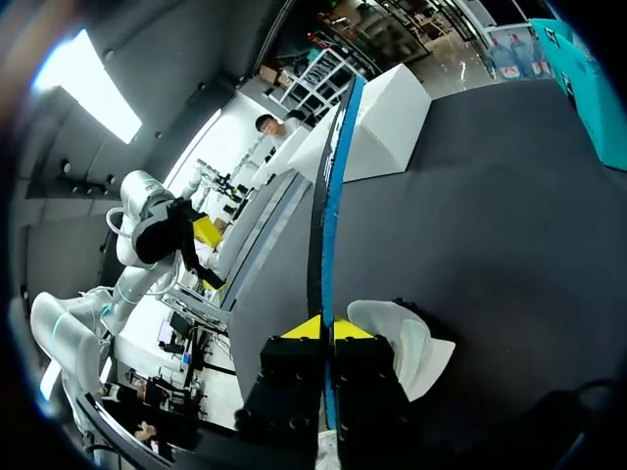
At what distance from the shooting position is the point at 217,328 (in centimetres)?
176.0

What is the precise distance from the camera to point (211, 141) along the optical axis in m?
3.69

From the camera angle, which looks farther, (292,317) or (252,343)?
(252,343)

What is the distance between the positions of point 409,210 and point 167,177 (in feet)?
15.82

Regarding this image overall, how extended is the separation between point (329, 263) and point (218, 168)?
477.2 centimetres

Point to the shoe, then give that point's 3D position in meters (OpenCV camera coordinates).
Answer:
[402, 342], at (0.057, 0.078, 0.137)

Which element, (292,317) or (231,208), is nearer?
(292,317)

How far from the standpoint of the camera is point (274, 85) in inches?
150.57

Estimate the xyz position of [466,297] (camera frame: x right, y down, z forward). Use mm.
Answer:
(156, 63, 188)

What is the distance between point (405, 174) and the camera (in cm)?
38.1

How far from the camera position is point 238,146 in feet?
13.08

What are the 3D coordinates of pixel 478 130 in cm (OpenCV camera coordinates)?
(28.2, -20.7, 26.7)

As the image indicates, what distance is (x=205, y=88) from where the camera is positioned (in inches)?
123.95

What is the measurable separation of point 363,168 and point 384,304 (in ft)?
1.20

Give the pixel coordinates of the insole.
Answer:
[329,186]

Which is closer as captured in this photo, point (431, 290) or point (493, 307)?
point (493, 307)

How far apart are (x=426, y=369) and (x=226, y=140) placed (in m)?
5.01

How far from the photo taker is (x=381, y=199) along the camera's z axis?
0.40 meters

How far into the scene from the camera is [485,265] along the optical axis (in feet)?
0.61
